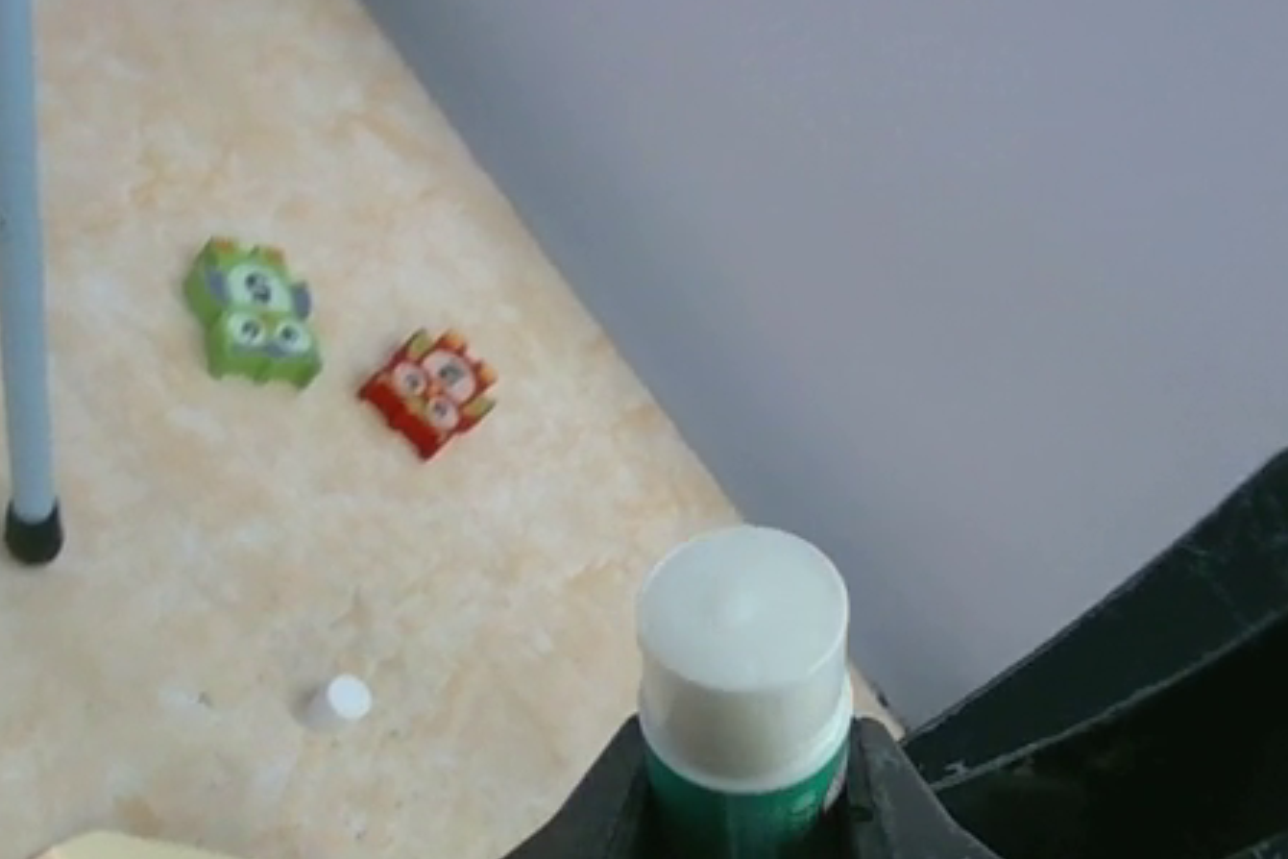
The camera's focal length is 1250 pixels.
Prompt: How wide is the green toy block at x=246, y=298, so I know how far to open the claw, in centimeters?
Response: Roughly 5.0 centimeters.

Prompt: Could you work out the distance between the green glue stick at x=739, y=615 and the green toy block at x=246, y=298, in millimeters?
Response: It comes to 552 millimeters.

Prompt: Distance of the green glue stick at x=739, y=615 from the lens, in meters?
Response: It's about 0.105 meters away.

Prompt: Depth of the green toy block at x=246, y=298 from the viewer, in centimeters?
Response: 58.3 centimeters or so.

